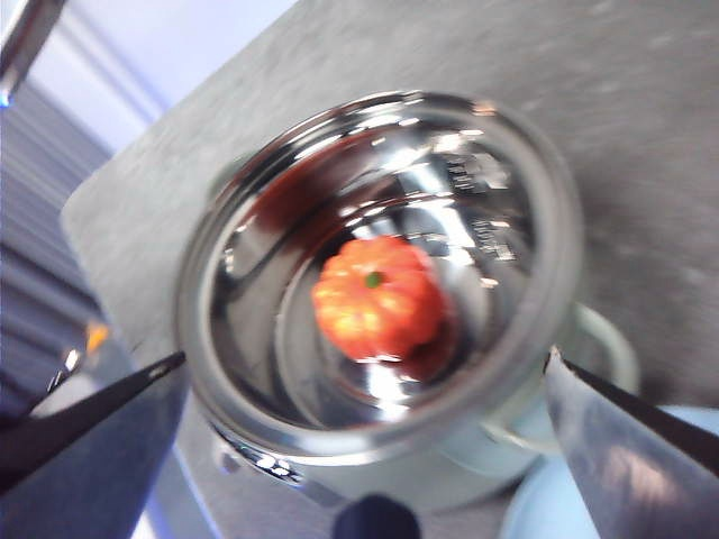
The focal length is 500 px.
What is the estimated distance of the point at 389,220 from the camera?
0.391 metres

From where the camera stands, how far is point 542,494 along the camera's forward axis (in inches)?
11.52

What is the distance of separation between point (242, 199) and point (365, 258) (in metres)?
0.104

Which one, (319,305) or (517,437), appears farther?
(319,305)

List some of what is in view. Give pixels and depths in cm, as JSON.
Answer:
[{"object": "pumpkin", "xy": [376, 295], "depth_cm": 29.7}]

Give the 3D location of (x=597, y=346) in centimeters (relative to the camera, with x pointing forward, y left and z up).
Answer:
(23.2, -10.4, -3.6)

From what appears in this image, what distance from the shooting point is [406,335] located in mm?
299

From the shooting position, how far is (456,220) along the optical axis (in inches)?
14.52

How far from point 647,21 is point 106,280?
61.7 centimetres

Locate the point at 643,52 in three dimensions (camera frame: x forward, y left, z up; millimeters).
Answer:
(454, -245, 193)

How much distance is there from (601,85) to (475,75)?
0.125 meters

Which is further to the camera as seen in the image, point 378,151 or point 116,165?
point 116,165

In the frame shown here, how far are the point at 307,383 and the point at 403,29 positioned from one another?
1.528 ft

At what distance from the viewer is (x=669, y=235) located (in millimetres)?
358

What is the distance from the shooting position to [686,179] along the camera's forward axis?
375 millimetres

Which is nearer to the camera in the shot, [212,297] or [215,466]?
[212,297]

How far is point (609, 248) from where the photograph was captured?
14.55 inches

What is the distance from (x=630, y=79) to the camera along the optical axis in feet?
1.452
